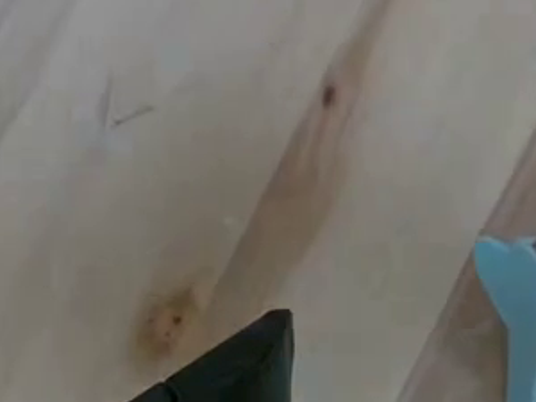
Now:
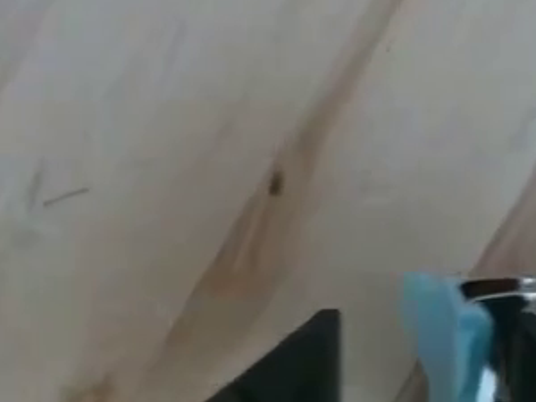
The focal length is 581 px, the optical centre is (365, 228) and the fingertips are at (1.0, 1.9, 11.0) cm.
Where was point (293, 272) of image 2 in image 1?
[349, 183]
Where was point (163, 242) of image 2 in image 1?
[226, 156]
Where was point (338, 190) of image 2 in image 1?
[387, 99]
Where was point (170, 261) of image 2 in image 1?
[234, 175]
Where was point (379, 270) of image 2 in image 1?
[428, 180]
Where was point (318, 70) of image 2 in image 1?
out of view
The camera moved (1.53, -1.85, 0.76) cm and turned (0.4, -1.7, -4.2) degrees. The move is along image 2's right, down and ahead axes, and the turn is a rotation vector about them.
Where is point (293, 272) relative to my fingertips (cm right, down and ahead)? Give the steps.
Same point in image 1: (349, 183)
Lens distortion: small
Without the rotation = (349, 183) rotated by (-0.4, 1.7, 4.2) degrees = (369, 187)
Disparity in y = 187 − 272 = -85 px
Pixels from centre = 187 − 228 = -41 px
Depth = (focal length × move down − pixels from centre × move ahead) ÷ disparity = (581 × (-1.85) − (-41) × 0.76) ÷ (-85) = (-1074.85 − (-31.16)) ÷ (-85) = -1043.69 ÷ (-85) = 12.3 cm
Right of the camera = (x − centre x) × depth ÷ focal length = (293 − 365) × 12.3 ÷ 581 = -1.5 cm
Down from the camera = (y − centre y) × depth ÷ focal length = (272 − 228) × 12.3 ÷ 581 = 0.9 cm
Offset = (right, down, depth) − fingertips = (-1.5, 0.9, 12.3) − (1.0, 1.9, 11.0) = (-2.5, -1.0, 1.3) cm
Between the fingers? maybe
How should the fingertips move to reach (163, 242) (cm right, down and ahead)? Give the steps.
Same point in image 1: (226, 156)
Lens distortion: small
Without the rotation = (226, 156) rotated by (-0.4, 1.7, 4.2) degrees = (250, 151)
Disparity in y = 151 − 242 = -91 px
Pixels from centre = 151 − 228 = -77 px
Depth = (focal length × move down − pixels from centre × move ahead) ÷ disparity = (581 × (-1.85) − (-77) × 0.76) ÷ (-91) = (-1074.85 − (-58.52)) ÷ (-91) = -1016.33 ÷ (-91) = 11.2 cm
Right of the camera = (x − centre x) × depth ÷ focal length = (163 − 365) × 11.2 ÷ 581 = -3.9 cm
Down from the camera = (y − centre y) × depth ÷ focal length = (242 − 228) × 11.2 ÷ 581 = 0.3 cm
Offset = (right, down, depth) − fingertips = (-3.9, 0.3, 11.2) − (1.0, 1.9, 11.0) = (-4.9, -1.6, 0.2) cm
Between the fingers? maybe
